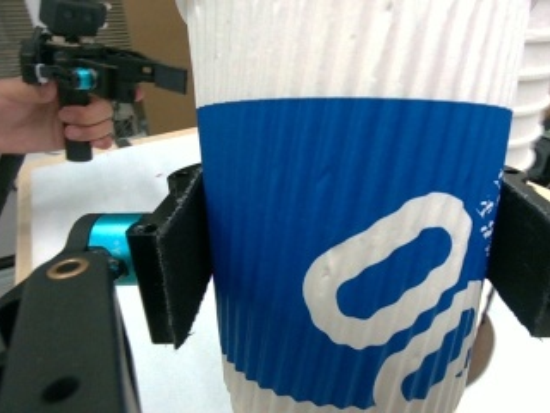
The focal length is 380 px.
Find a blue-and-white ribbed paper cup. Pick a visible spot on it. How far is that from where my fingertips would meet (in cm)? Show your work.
Where the fingertips would meet: at (342, 227), depth ≈ 11.2 cm
Blue-and-white ribbed paper cup: at (356, 90), depth ≈ 5.9 cm
Ahead = object depth - fingertip depth = 5.9 - 11.2 = -5.3 cm
Right of the fingertips ≈ -0.2 cm
Down from the fingertips ≈ -2.5 cm
Distance = √(ahead² + right² + down²) = √((-5.3)² + (-0.2)² + (-2.5)²) = 5.9 cm
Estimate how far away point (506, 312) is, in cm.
29.0
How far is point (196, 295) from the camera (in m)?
0.09
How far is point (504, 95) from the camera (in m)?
0.07
